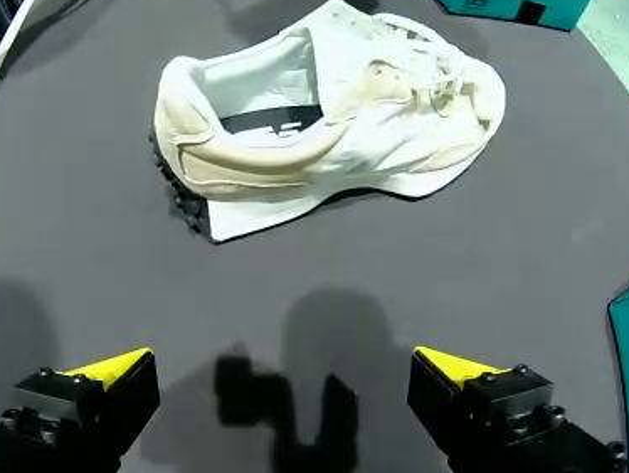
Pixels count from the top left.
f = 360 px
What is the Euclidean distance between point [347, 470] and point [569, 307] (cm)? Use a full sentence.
Point [347, 470] and point [569, 307] are 22.8 centimeters apart.
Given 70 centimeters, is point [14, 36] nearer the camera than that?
Yes.
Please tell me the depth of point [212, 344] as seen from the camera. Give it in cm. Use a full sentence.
The camera sees point [212, 344] at a depth of 22.1 centimeters.
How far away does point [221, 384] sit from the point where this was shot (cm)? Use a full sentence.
Point [221, 384] is at a depth of 21.2 centimeters.
